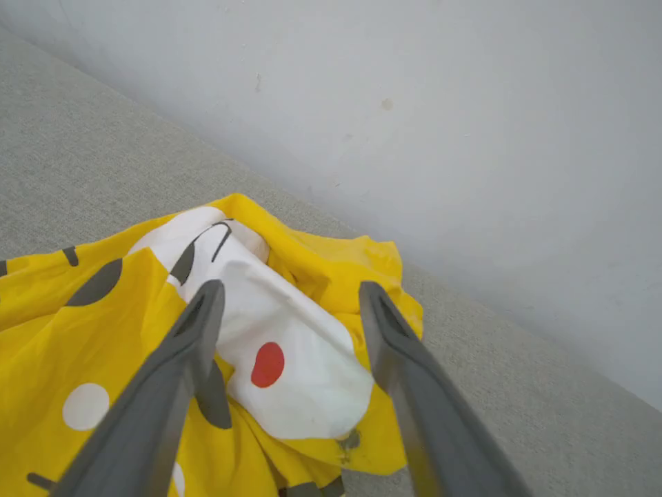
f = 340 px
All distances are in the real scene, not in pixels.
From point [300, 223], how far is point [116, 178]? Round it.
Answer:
15 centimetres.
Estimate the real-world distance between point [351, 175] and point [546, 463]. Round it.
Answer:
31 centimetres.
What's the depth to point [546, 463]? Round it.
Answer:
26 centimetres.
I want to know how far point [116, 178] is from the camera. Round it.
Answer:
24 centimetres.
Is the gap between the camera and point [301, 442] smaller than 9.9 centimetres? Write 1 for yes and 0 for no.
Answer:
0
